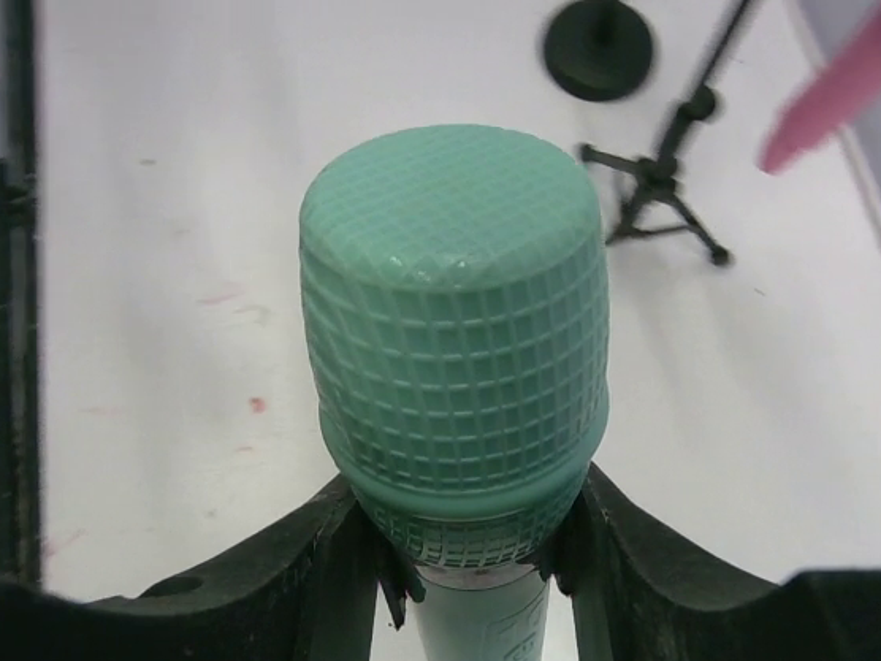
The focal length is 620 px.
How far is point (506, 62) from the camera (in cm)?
57.4
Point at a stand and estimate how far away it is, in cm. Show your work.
Location: (599, 43)
Endpoints: (544, 50), (652, 50)
Apparent size = 652 - 544 = 108 px
Actual size ~ 10.0 cm
Depth = focal length * actual size / apparent size = 620 * 10.0 / 108 = 57.4 cm
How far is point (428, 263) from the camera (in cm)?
7.4
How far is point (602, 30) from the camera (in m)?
0.559
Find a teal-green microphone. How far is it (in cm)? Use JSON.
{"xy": [455, 273], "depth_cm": 7.4}
